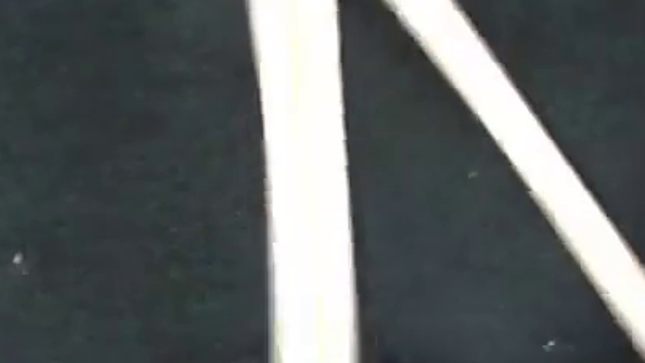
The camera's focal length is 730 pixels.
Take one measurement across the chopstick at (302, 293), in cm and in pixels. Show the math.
Actual size ≈ 1.3 cm
Edge pixels: (271, 295), (356, 290)
Apparent size = √((356 - 271)² + (295 - 290)²) = 85 px
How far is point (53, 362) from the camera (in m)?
0.115
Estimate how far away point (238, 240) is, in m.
0.109
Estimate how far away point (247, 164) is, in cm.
10.5
